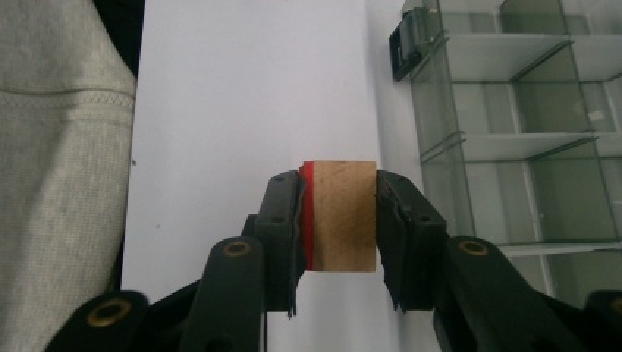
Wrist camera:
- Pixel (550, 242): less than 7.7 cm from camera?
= no
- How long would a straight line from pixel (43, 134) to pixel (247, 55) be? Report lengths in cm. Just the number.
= 11.3
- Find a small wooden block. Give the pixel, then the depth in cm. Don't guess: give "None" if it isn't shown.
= (341, 216), 8.6 cm
